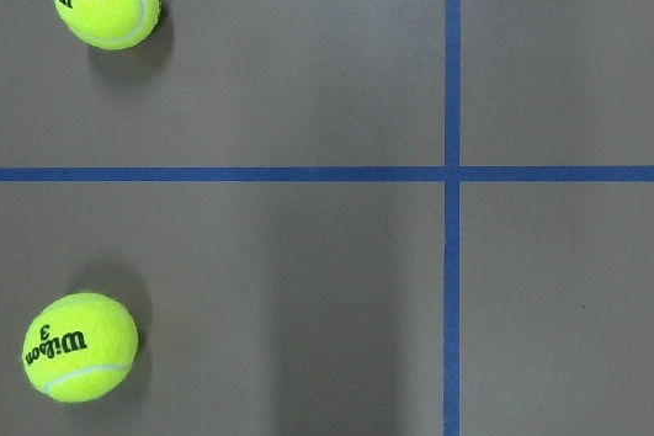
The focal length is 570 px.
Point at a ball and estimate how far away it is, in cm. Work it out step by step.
Position in the image: (81, 341)
Endpoints: (31, 323), (128, 371)
Span in the image = √((128 − 31)² + (371 − 323)²) = 108 px
True span ≈ 6.7 cm
Depth = focal length × true span / span in the image = 570 × 6.7 / 108 = 35.4 cm
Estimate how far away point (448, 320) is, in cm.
37.2
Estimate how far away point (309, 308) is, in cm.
38.7
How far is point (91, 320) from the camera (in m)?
0.354
